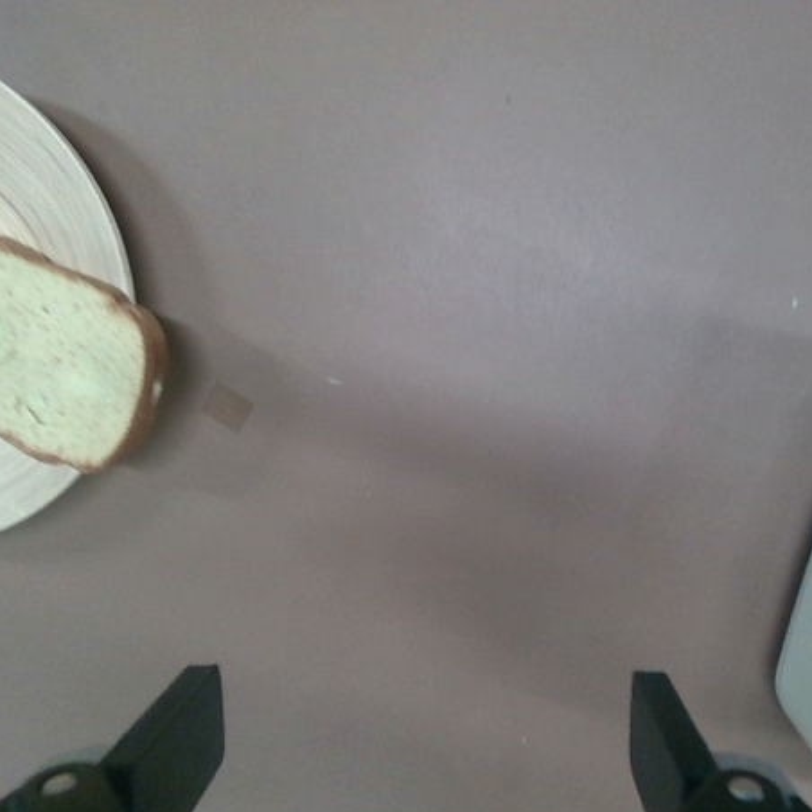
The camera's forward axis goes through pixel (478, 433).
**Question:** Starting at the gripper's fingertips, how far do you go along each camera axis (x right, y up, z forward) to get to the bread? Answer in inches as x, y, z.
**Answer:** (-9.2, 4.0, 9.3)

